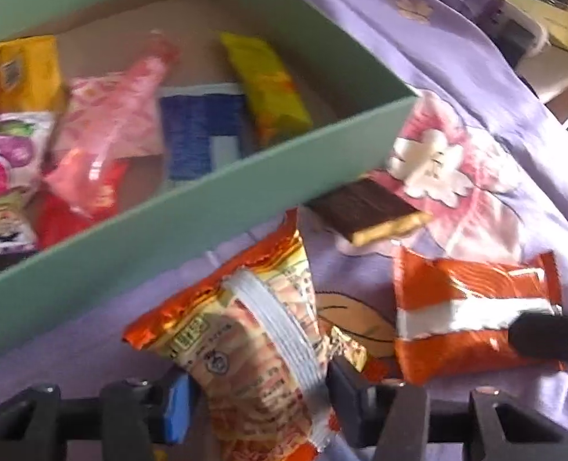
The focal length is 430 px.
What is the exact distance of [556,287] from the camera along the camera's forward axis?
0.214 meters

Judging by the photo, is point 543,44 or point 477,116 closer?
point 477,116

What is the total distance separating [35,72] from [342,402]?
264 millimetres

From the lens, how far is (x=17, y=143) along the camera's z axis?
196 mm

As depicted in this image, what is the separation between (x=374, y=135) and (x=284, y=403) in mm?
146

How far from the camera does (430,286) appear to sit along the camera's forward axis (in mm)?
186

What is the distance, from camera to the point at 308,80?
28.1 centimetres

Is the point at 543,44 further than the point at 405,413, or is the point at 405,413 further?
the point at 543,44

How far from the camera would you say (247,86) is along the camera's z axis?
0.815ft

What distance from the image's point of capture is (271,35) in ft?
0.959

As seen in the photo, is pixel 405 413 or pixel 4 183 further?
pixel 4 183

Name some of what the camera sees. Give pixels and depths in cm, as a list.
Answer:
- dark chocolate bar (365, 212): 21.5 cm
- orange-gold noodle snack packet (251, 328): 12.4 cm
- mint green box (119, 259): 16.5 cm

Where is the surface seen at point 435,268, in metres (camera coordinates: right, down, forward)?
(0.070, 0.017, 0.191)

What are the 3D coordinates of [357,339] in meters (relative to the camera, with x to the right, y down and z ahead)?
(0.034, 0.050, 0.195)

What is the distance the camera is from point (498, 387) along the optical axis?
191mm

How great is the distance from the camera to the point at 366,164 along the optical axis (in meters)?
0.238

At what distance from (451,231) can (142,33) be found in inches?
10.23

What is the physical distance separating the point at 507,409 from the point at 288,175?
14.0cm
